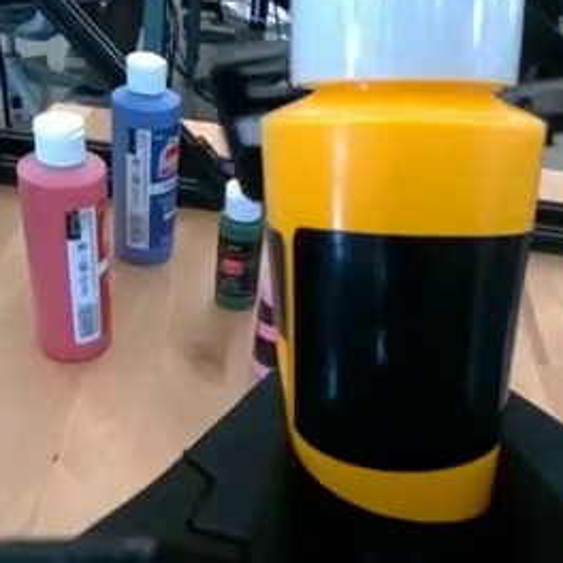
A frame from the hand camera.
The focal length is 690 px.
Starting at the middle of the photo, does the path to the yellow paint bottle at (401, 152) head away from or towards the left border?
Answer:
Away from.
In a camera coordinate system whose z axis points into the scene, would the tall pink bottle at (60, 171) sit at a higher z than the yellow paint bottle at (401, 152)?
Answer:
Yes.
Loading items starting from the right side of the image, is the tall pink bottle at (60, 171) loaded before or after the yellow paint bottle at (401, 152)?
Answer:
After.
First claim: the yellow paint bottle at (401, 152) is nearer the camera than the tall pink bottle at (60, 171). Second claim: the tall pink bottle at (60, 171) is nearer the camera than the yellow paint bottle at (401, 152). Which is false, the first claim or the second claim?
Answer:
The second claim.
